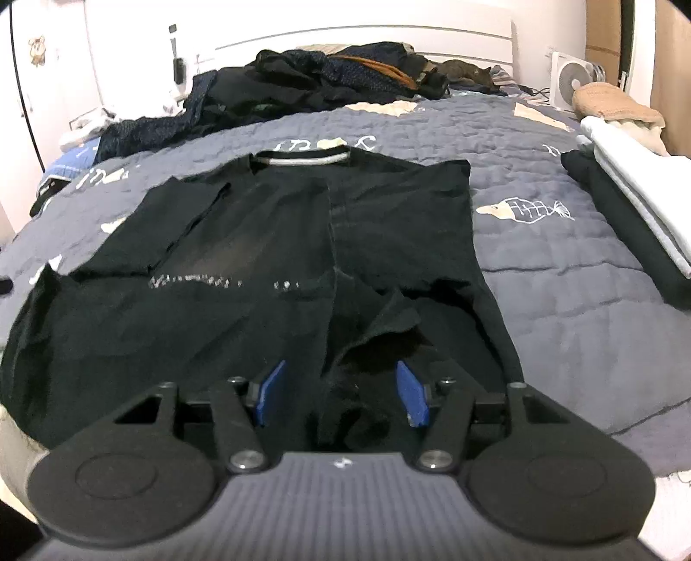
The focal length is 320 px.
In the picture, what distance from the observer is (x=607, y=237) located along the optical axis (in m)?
0.294

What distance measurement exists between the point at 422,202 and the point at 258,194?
0.680 feet

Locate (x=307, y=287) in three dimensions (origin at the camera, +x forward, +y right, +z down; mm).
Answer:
(252, -27, -2)

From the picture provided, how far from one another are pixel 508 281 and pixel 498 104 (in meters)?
0.919

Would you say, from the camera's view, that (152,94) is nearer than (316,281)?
No

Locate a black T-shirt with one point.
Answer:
(277, 242)

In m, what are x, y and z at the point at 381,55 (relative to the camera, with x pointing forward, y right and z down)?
(0.860, 0.134, -0.781)

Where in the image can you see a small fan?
(575, 80)

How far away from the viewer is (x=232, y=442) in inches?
2.38

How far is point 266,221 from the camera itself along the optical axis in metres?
0.337

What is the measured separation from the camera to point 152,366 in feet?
0.678

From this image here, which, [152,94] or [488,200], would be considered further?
[152,94]

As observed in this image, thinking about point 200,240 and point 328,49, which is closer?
point 200,240

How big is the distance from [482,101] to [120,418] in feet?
3.808

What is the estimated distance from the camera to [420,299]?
0.763 feet

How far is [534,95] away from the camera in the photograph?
52.81 inches

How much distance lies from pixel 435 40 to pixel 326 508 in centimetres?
188.8

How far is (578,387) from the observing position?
0.575 feet

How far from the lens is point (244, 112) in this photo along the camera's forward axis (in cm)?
72.7
